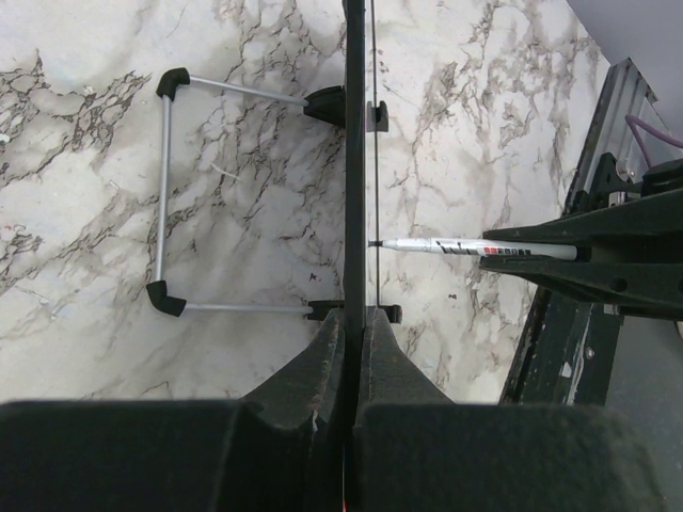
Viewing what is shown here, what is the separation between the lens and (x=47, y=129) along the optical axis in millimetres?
270

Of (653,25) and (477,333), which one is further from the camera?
(653,25)

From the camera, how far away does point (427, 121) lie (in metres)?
0.43

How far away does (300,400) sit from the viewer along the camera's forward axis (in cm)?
7.7

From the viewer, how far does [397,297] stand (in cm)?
37.0

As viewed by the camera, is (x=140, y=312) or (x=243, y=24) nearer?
(x=140, y=312)

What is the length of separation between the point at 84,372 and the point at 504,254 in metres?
0.24

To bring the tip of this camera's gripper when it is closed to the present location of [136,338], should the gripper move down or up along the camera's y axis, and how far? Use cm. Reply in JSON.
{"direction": "down", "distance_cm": 2.6}

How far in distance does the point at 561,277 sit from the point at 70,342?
26.9 cm

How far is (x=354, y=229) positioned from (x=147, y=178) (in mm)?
204

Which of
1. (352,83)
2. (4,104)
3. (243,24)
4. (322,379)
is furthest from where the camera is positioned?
(243,24)

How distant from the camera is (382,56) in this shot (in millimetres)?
420

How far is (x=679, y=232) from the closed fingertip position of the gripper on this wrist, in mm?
174

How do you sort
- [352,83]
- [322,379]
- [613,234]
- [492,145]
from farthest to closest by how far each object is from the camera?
[492,145] > [613,234] > [352,83] > [322,379]

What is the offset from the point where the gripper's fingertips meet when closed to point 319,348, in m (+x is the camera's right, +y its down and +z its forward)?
(-0.011, 0.001, -0.042)

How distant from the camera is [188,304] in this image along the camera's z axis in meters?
0.29

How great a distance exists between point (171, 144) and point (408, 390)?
271mm

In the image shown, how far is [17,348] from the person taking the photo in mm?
243

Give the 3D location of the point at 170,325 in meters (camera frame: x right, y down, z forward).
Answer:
(-0.100, 0.041, 0.281)

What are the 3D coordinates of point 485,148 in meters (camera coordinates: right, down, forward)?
(0.149, -0.111, 0.468)

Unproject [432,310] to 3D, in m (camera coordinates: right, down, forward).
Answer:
(0.078, 0.047, 0.387)

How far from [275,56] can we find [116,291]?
20.8 cm

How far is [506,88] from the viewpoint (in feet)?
1.68

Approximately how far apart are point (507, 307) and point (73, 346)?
0.35 m

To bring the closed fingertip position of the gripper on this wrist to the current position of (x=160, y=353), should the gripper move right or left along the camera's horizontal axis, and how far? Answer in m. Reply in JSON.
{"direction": "left", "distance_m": 0.109}

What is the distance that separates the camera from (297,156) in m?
0.35

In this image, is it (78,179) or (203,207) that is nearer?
(78,179)
